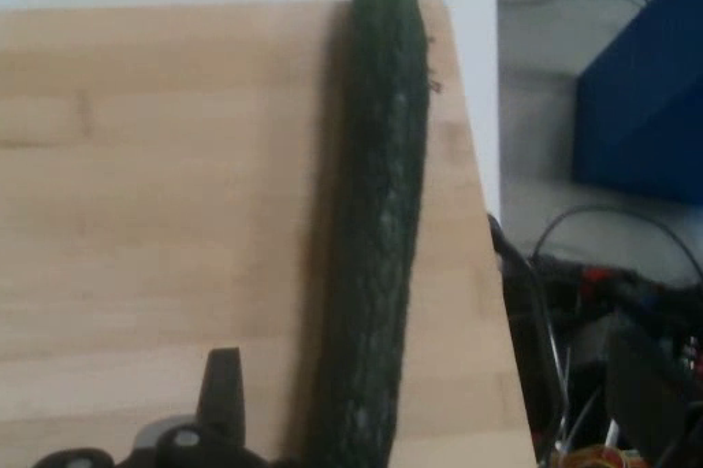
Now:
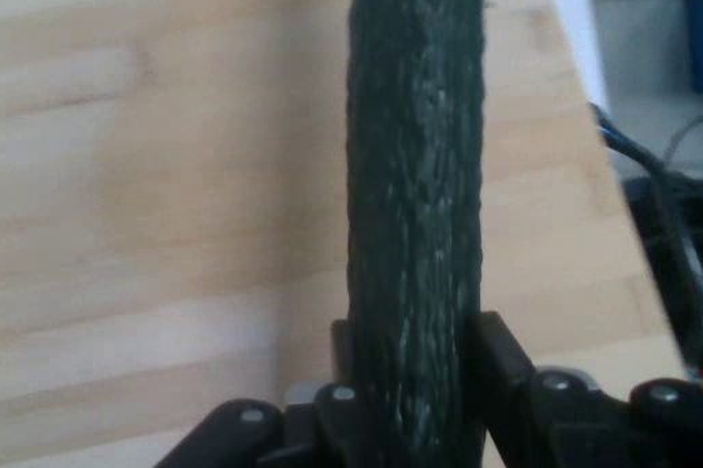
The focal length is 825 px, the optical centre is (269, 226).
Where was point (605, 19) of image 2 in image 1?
[504, 104]
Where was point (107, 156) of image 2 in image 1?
[36, 203]
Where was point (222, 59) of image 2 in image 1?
[161, 124]
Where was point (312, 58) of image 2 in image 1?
[246, 136]
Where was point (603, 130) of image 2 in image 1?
[494, 239]
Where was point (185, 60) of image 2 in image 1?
[125, 120]
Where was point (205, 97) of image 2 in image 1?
[141, 159]
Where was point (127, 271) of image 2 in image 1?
[42, 319]
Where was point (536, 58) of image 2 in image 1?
[447, 168]
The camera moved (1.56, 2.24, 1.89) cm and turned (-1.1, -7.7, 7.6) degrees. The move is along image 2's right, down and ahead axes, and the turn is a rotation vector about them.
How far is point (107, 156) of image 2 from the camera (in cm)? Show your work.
Same point in image 1: (36, 203)
Lens distortion: small
With the camera's turn undone = (36, 203) rotated by (1.1, 7.7, -7.6) degrees = (150, 211)
Parallax in y = 211 - 156 = 55 px
Pixels from centre = 211 - 226 = -15 px
Depth = (focal length * move down - pixels from centre * move ahead) / parallax = (825 * 2.24 - (-15) * 1.89) / 55 = (1848 - (-28.35)) / 55 = 1876.35 / 55 = 34.1 cm
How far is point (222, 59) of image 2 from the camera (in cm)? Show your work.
Same point in image 1: (161, 124)
Lens distortion: small
With the camera's turn undone = (161, 124) rotated by (1.1, 7.7, -7.6) degrees = (259, 117)
Parallax in y = 117 - 59 = 58 px
Pixels from centre = 117 - 226 = -109 px
Depth = (focal length * move down - pixels from centre * move ahead) / parallax = (825 * 2.24 - (-109) * 1.89) / 58 = (1848 - (-206.01)) / 58 = 2054.01 / 58 = 35.4 cm
